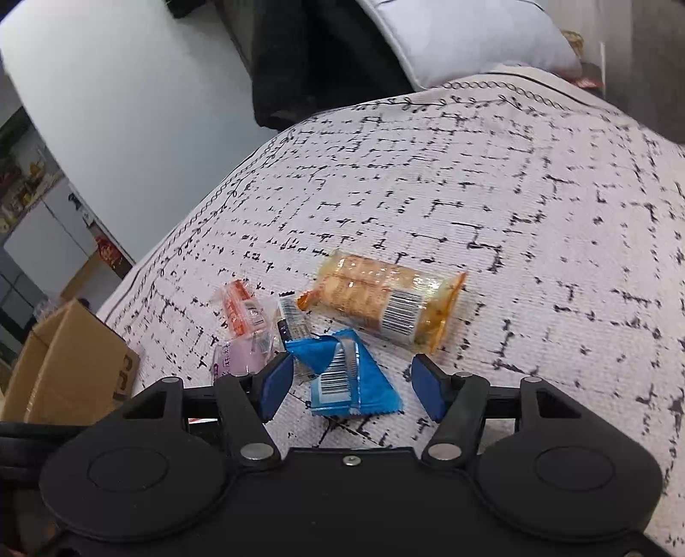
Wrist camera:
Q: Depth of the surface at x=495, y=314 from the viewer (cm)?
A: approximately 15.6 centimetres
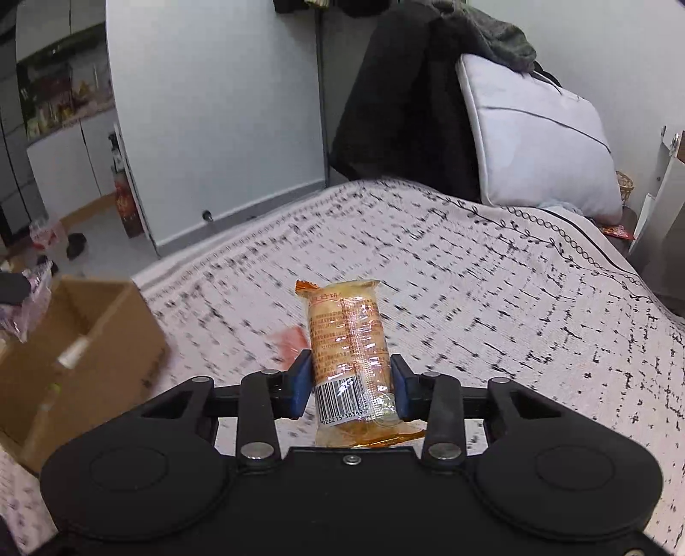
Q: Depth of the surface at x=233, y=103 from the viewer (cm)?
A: approximately 109.3 centimetres
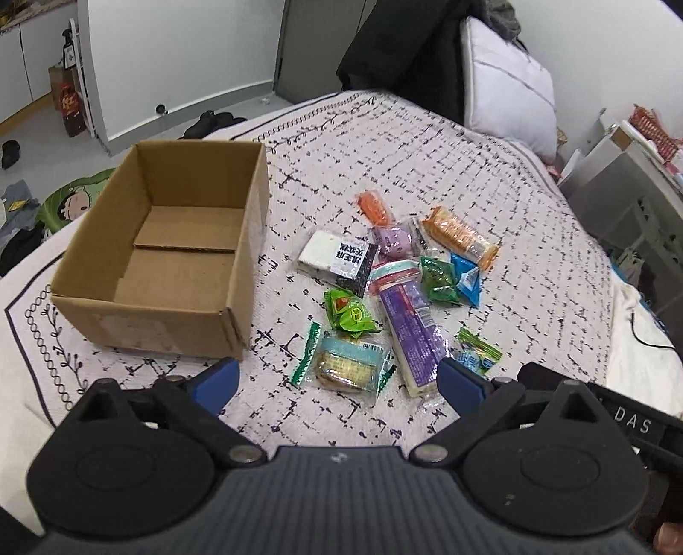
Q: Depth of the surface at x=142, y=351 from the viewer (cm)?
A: approximately 24.6 centimetres
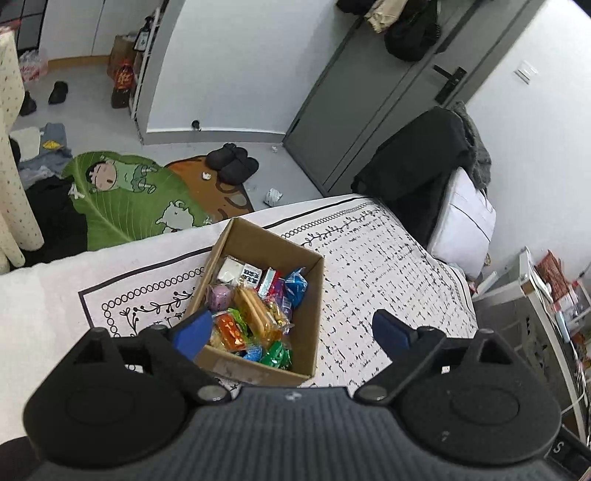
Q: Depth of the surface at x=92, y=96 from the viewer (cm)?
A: approximately 112.0 centimetres
